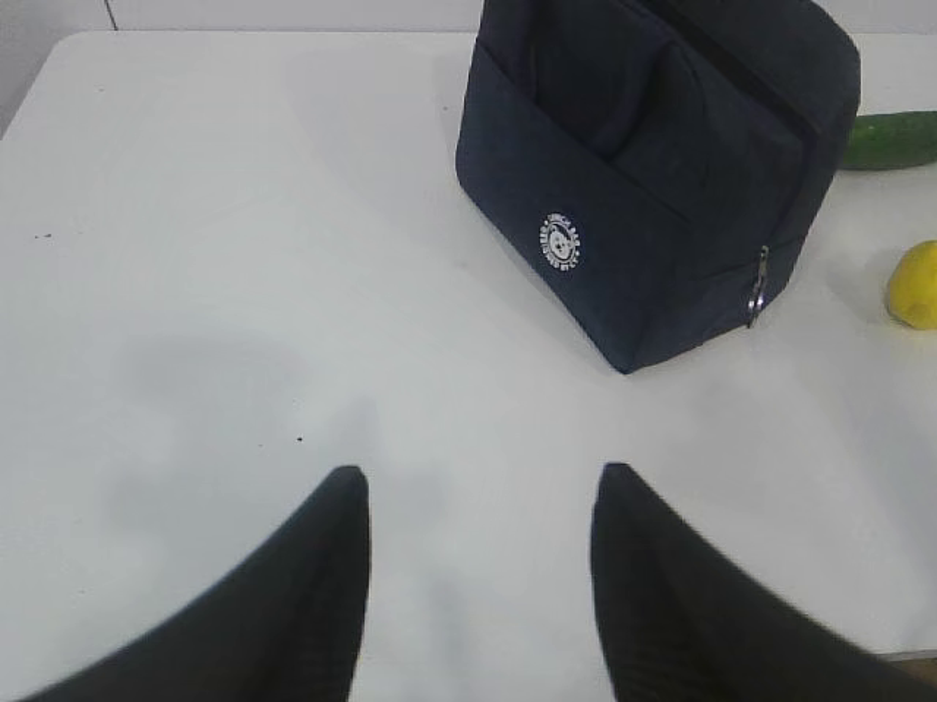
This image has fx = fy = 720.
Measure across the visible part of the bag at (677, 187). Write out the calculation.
Actual size ≈ 24.1 cm
Opposite edges: (461, 187), (827, 187)
Size in the image = 827 − 461 = 366 px
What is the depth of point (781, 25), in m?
0.360
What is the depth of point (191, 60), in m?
0.619
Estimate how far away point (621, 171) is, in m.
0.376
